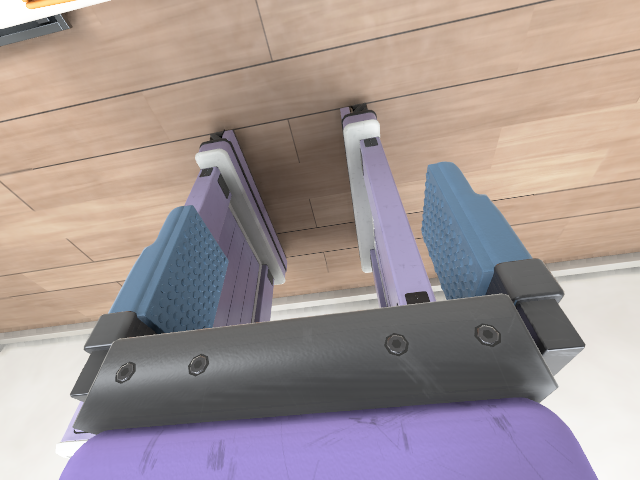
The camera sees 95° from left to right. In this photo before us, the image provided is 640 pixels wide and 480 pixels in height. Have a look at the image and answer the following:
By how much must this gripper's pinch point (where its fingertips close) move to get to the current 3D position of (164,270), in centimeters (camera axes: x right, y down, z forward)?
(-4.9, 1.9, -3.2)

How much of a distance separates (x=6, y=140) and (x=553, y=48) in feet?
6.11

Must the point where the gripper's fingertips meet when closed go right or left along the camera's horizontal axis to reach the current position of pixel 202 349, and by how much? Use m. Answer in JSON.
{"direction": "left", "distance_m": 0.024}

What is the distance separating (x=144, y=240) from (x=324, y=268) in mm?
923

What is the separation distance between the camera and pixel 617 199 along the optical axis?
1.34m

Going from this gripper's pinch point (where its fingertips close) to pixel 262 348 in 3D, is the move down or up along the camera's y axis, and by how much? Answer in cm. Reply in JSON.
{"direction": "down", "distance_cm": 3.3}

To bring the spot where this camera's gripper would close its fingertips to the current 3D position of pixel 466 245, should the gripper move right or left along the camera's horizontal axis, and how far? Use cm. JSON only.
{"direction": "right", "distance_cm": 4.5}

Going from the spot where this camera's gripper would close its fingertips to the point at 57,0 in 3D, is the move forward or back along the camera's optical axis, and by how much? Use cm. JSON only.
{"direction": "forward", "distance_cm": 8.2}

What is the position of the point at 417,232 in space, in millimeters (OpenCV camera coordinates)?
(483, -37, 1461)

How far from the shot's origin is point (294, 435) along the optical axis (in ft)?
0.17

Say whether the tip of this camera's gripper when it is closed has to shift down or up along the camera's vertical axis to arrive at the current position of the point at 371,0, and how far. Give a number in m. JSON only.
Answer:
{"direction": "up", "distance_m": 0.645}

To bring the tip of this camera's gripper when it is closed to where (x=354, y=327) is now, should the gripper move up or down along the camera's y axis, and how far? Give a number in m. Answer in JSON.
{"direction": "down", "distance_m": 0.028}

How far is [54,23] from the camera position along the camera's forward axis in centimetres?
78.2

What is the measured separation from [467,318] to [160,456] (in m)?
0.06

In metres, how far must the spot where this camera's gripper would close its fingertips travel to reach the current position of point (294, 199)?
1.18

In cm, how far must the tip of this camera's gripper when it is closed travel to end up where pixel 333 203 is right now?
119.5

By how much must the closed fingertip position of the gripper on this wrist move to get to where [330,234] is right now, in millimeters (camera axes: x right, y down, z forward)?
(54, -18, 1324)

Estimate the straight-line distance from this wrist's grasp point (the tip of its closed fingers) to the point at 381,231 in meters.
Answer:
0.51

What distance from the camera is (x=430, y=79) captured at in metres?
0.95

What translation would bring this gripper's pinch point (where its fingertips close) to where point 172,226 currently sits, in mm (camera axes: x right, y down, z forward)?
(-54, 4, -18)
